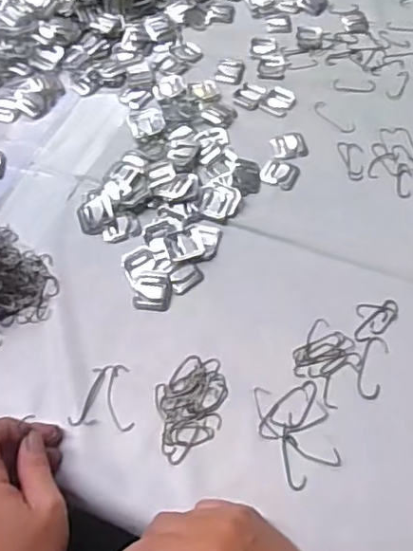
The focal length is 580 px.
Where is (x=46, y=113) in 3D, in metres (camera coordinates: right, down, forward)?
(-0.175, -0.179, 0.629)

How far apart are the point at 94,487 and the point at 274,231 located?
0.260 m

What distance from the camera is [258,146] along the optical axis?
1.923 feet

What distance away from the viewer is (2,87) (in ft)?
2.126

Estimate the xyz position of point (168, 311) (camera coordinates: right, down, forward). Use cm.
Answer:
(-3.2, 3.0, 50.5)

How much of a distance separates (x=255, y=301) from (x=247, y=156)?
6.32 inches

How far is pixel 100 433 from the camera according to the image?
462 mm

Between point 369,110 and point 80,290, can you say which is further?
point 369,110

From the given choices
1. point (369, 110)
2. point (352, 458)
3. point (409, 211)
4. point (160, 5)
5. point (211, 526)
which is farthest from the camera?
point (160, 5)

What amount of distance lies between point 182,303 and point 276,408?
0.119m

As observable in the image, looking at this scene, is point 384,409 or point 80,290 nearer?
point 384,409

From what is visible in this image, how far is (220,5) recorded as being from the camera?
70.1cm

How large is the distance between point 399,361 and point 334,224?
0.140m

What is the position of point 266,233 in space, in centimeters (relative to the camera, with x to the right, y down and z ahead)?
(5.6, -4.0, 53.9)

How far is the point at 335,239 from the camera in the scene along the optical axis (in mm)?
530

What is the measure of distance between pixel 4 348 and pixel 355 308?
29.8 centimetres

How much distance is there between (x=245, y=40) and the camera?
0.669 meters

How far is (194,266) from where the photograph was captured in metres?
0.524

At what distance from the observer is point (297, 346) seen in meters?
0.483

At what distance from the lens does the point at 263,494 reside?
1.417 ft

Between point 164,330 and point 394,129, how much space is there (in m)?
0.322

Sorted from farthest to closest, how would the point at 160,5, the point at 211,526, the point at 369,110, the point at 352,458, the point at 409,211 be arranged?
1. the point at 160,5
2. the point at 369,110
3. the point at 409,211
4. the point at 352,458
5. the point at 211,526
